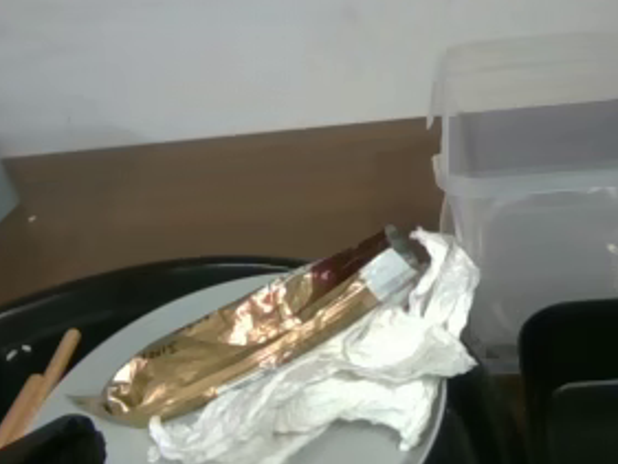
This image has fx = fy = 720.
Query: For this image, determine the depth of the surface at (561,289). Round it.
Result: 32 cm
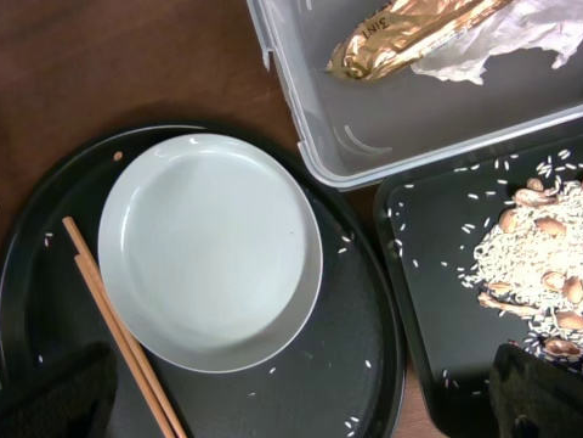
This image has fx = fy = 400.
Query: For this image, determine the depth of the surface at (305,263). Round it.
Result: 31 cm
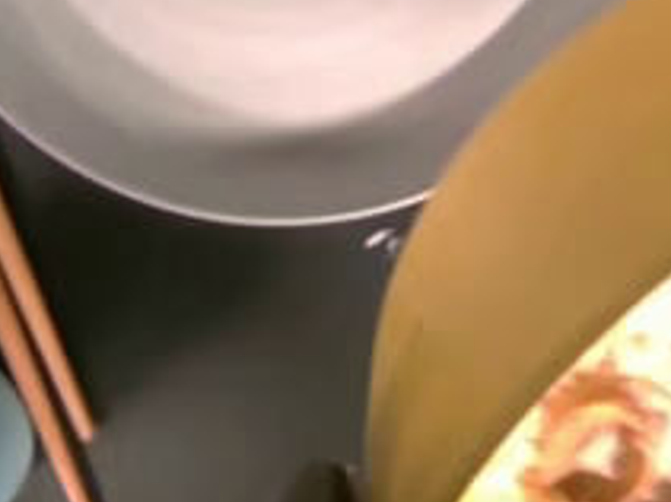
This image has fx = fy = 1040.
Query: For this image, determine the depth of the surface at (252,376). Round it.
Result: 29 cm
